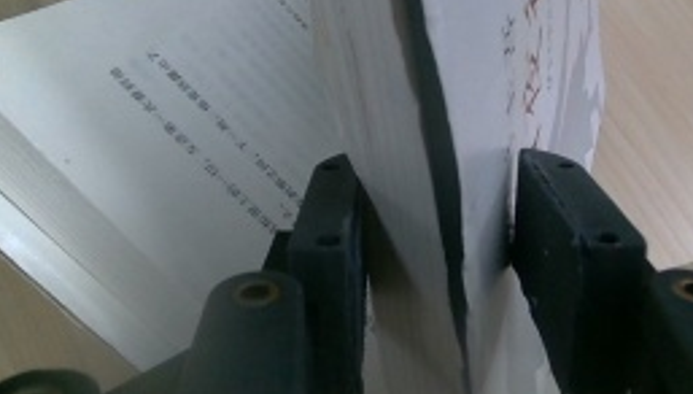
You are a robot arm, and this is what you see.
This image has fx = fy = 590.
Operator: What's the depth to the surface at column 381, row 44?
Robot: about 7.4 cm
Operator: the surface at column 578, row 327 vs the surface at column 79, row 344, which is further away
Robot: the surface at column 79, row 344
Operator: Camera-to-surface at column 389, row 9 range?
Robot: about 7.0 cm
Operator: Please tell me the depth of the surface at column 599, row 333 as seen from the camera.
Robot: about 7.5 cm
